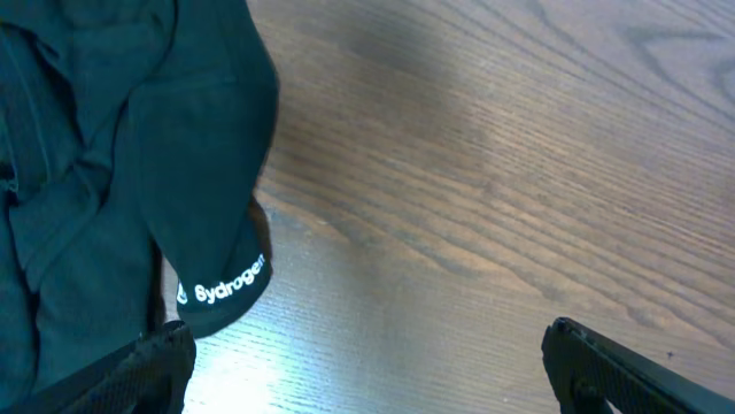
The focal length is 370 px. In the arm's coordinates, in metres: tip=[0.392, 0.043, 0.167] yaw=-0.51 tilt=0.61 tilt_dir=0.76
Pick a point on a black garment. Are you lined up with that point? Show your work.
Black garment: pixel (139, 84)
Spot straight below the gripper: (319, 283)
Offset right in the picture ≈ -0.121 m
Offset up in the picture ≈ 0.130 m
Picture right, in the arm's axes = (cos(yaw), sin(yaw)) = (cos(-0.51), sin(-0.51)) = (0.873, -0.488)
Picture up, in the arm's axes = (-sin(yaw), cos(yaw)) = (0.488, 0.873)
Move = offset right × picture right + offset up × picture up = -0.121 × (0.873, -0.488) + 0.130 × (0.488, 0.873) = (-0.042, 0.173) m
New position = tip + move = (0.392, 0.043) + (-0.042, 0.173) = (0.350, 0.216) m
Length of the move = √((-0.042)² + 0.173²) = 0.178 m
Lined up (within 0.02 m)? 0.178 ≥ 0.02, so no
